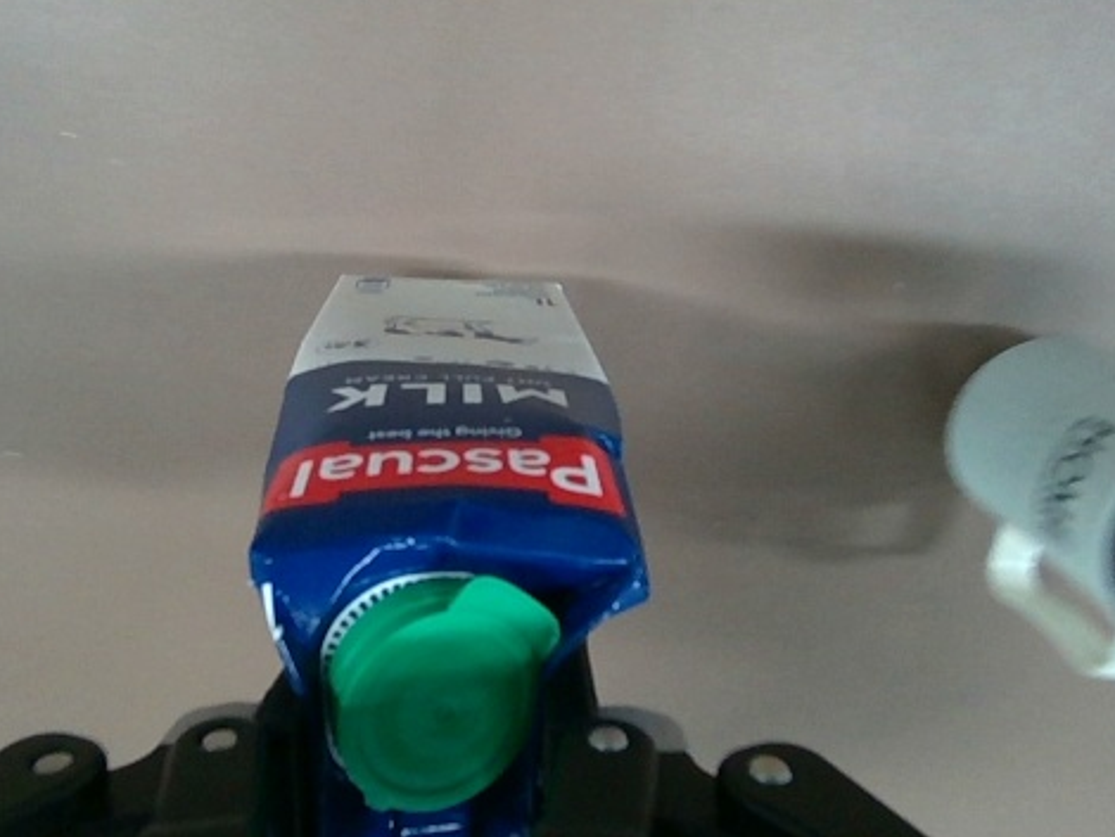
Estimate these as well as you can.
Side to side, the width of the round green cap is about 3 cm.
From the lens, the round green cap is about 13 cm away.
